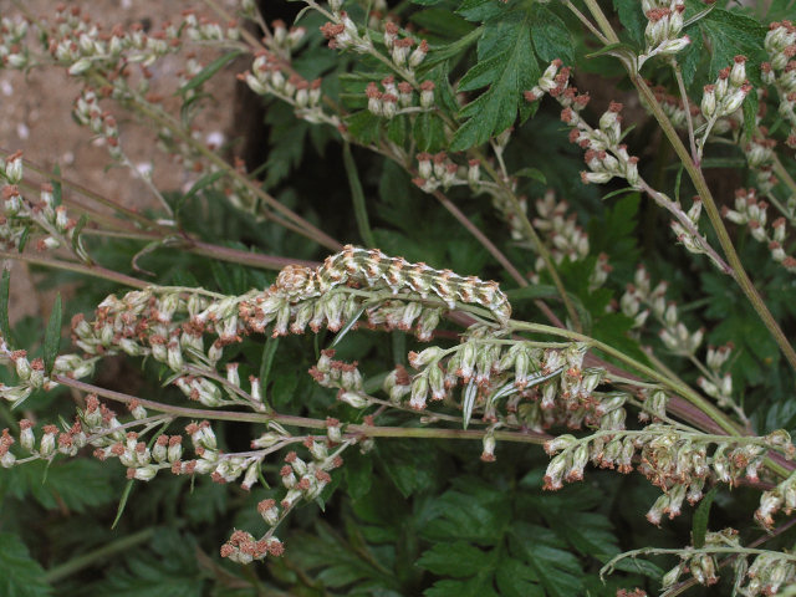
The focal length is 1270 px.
* **range the thin green stem at 304,421 to the green leaf at 499,77:** 56 mm
* **depth at the green leaf at 499,77:** 181 mm
* **the thin green stem at 304,421 depth:** 179 mm
